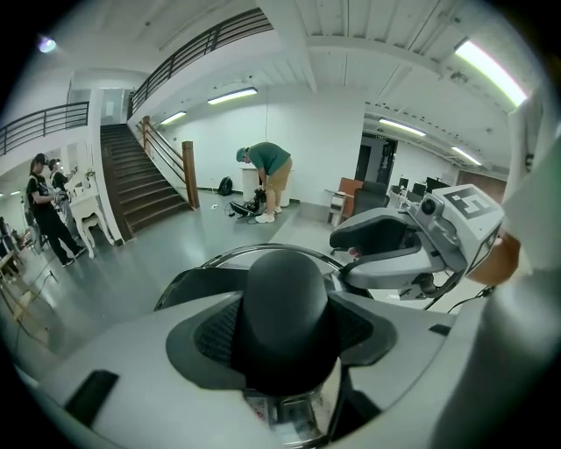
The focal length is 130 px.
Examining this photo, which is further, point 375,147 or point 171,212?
point 375,147

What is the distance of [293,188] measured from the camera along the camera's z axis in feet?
9.541

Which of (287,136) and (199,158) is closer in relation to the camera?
(287,136)

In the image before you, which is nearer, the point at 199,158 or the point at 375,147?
the point at 199,158

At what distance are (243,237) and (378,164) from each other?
626.7cm

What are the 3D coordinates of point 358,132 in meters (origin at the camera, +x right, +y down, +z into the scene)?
(1.468, -1.806, 2.041)

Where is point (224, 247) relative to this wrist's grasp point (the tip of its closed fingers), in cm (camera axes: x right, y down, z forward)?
(-69.3, 20.3, 136.8)

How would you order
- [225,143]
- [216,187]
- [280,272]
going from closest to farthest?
[280,272]
[225,143]
[216,187]

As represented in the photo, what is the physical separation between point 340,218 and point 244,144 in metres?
2.754

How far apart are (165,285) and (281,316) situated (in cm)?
143.6

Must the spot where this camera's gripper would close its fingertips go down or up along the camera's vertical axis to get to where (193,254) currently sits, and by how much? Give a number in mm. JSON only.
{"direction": "down", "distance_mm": 269}

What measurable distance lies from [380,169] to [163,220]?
282.26 inches

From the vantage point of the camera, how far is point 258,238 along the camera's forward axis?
168.5cm

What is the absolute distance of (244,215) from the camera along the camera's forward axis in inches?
87.71

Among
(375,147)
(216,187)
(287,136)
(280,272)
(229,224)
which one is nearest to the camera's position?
(280,272)

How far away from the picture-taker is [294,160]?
264.5cm

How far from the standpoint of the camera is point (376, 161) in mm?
4744

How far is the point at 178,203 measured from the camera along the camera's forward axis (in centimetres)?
219.7

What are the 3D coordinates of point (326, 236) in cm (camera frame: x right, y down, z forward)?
(77.2, 18.2, 227.8)

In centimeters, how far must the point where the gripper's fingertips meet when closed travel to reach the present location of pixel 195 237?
188.6

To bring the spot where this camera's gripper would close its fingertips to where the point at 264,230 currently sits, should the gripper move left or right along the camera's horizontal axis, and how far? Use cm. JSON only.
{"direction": "left", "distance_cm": 27.5}

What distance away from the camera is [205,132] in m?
2.932

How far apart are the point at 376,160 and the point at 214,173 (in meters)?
6.318

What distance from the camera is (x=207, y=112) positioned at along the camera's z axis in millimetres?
2665

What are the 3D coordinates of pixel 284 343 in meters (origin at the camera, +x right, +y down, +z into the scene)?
(0.001, 0.079, 0.072)

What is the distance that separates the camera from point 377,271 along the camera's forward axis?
93 millimetres

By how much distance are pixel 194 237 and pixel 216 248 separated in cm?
44.4
